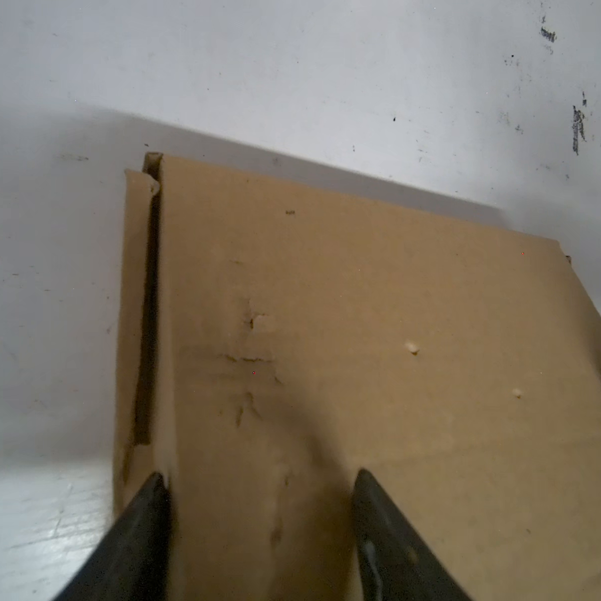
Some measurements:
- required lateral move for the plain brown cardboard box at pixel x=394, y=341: right
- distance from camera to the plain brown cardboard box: 130 mm
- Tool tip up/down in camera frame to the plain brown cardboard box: up
